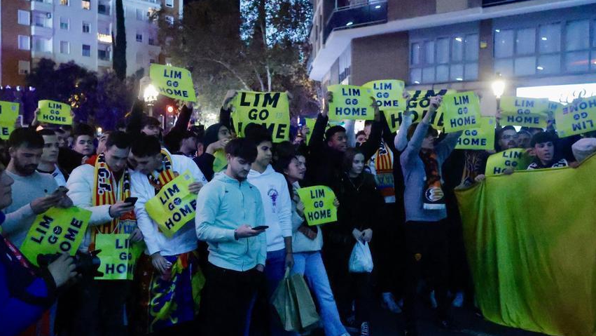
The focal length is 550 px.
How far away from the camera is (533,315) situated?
6298 millimetres

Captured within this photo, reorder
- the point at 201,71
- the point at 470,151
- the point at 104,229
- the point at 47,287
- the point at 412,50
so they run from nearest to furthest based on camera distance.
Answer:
the point at 47,287 < the point at 104,229 < the point at 470,151 < the point at 412,50 < the point at 201,71

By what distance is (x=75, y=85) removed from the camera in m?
49.8

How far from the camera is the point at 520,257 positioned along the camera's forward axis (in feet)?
21.2

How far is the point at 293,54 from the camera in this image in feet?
117

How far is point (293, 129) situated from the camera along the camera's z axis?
13.4 metres

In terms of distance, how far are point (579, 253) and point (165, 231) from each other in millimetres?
4320

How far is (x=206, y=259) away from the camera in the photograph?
5.61 metres

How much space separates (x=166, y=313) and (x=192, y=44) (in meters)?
33.3

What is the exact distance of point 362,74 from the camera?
27.7m

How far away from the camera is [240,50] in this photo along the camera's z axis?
117 ft

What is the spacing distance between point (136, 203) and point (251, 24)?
32334 mm

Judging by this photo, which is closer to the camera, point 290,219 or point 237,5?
point 290,219

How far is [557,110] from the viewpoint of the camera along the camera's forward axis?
744cm

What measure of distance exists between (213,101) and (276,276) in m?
32.4

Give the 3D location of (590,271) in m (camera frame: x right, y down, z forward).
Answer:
(3.06, 1.08, 5.73)

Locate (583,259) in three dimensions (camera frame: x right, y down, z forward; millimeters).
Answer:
(3024, 973, 5806)

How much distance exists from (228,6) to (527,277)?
3355cm

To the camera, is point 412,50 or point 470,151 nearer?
point 470,151

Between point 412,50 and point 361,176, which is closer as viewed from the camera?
point 361,176

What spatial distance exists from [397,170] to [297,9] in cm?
3109

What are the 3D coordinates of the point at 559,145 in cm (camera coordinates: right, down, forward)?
(357, -31, 746)

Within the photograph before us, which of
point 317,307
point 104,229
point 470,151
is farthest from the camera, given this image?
point 470,151
